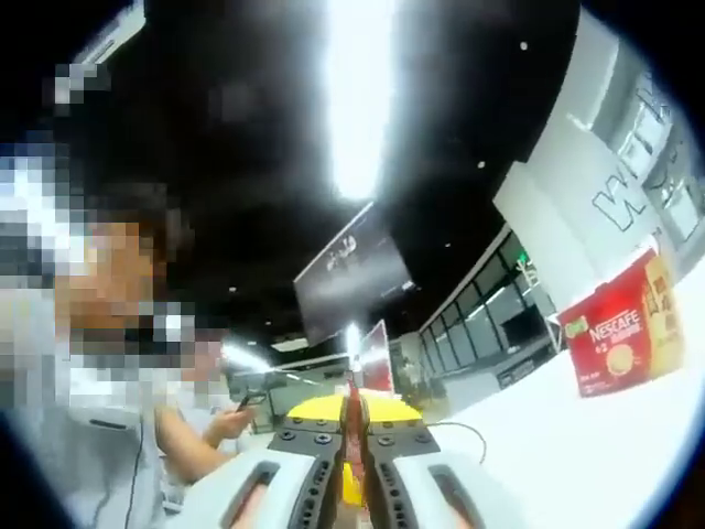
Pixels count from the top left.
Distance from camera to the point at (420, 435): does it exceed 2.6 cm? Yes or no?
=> yes
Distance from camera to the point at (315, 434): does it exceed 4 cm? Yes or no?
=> yes
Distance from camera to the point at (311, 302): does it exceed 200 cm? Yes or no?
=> no
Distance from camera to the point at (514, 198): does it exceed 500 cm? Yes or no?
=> no
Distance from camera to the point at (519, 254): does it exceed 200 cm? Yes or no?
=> yes
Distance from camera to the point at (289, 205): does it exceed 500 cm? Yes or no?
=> no
